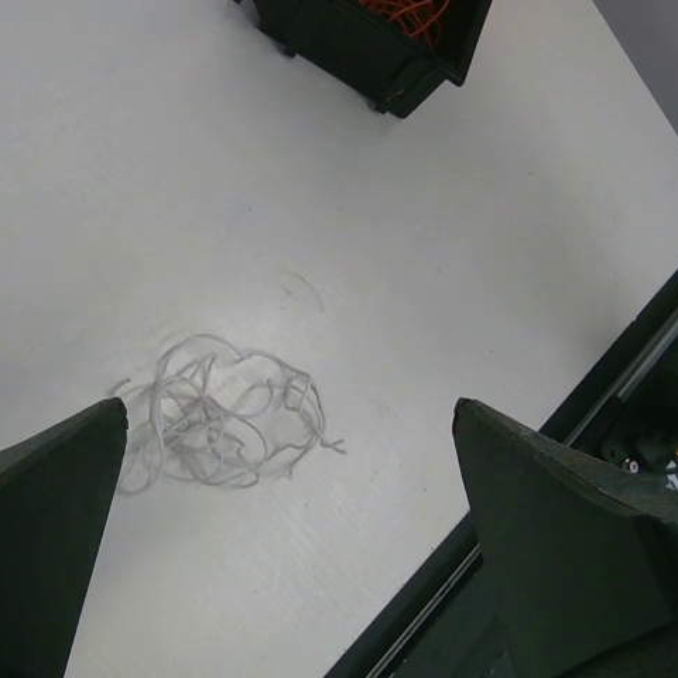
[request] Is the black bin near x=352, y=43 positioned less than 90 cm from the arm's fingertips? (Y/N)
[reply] Y
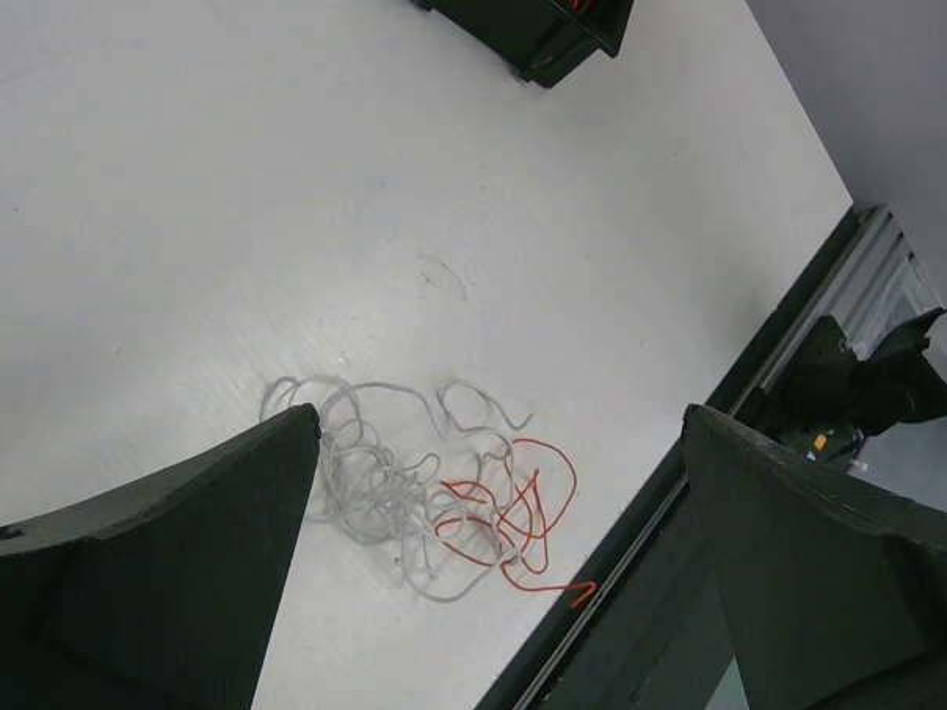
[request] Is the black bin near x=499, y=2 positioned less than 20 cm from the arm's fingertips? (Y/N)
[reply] N
